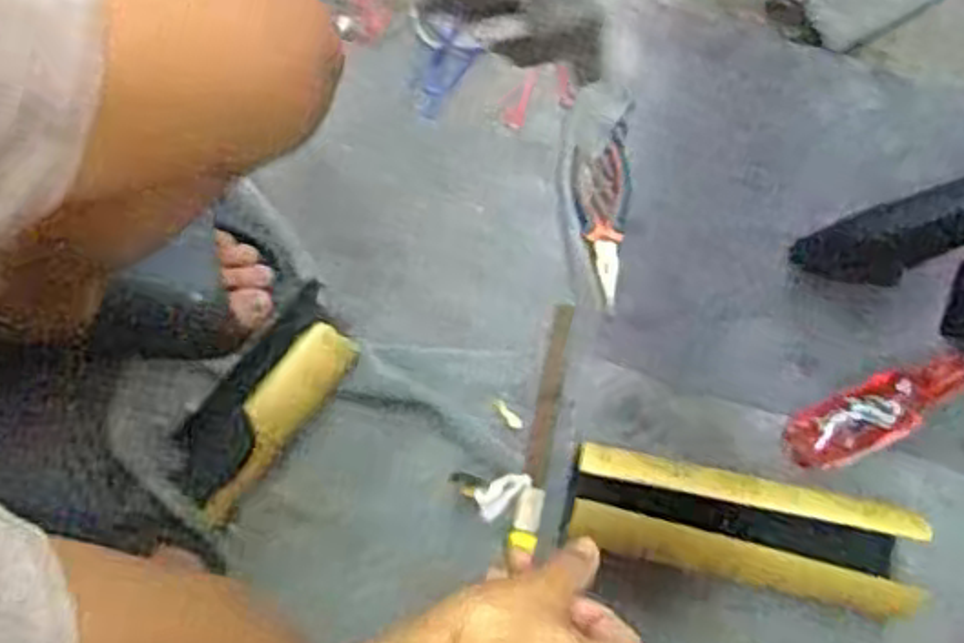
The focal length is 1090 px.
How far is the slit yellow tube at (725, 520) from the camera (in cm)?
88.4
